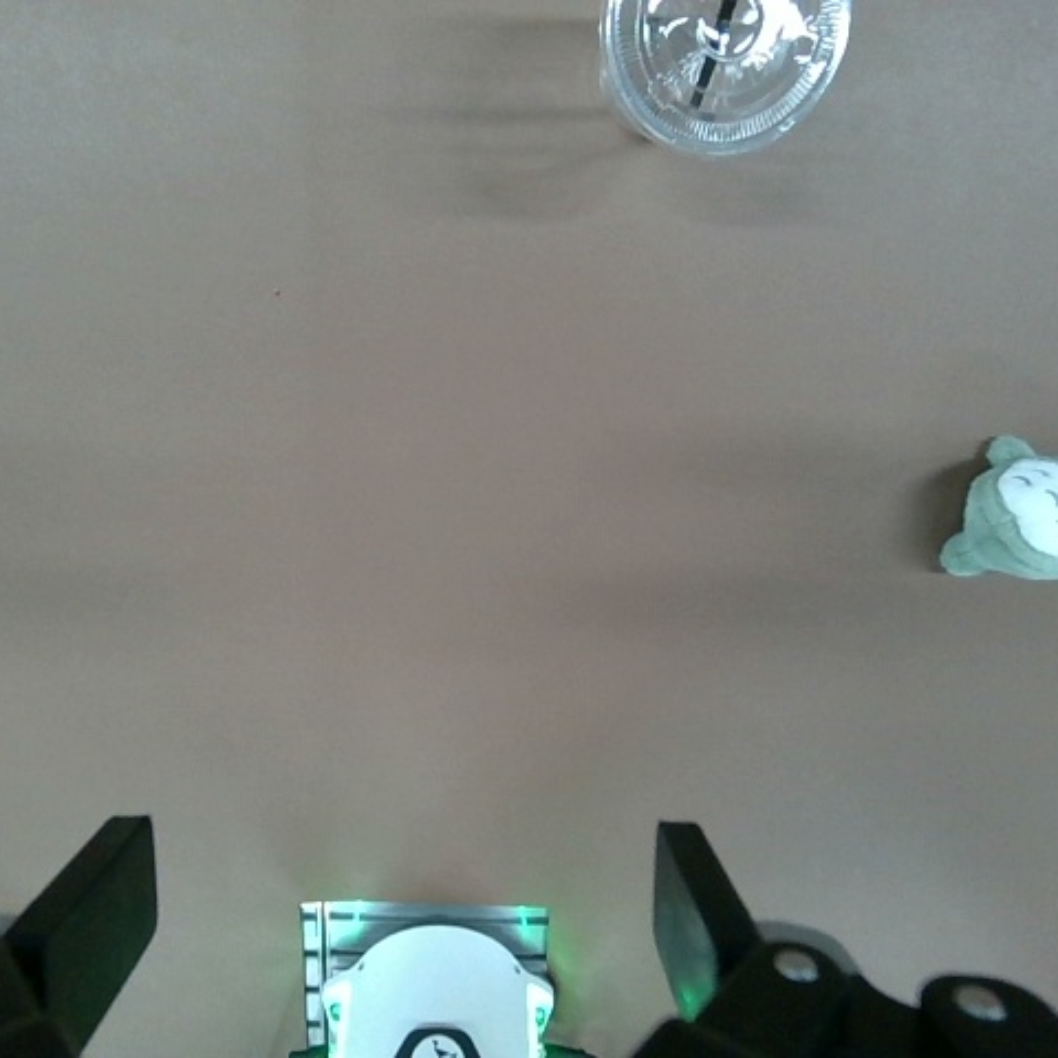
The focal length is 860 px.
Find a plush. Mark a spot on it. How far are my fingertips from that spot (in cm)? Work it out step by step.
Where the fingertips would meet: pixel (414, 843), depth ≈ 16.4 cm
Plush: pixel (1045, 516), depth ≈ 50.7 cm
Ahead = object depth − fingertip depth = 50.7 − 16.4 = 34.3 cm
Right of the fingertips ≈ 35.6 cm
Down from the fingertips ≈ -6.9 cm
Total distance = √(ahead² + right² + down²) = √(34.3² + 35.6² + (-6.9)²) = 49.9 cm
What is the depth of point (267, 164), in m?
0.485
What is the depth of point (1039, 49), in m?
0.469
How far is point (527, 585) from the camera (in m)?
0.579
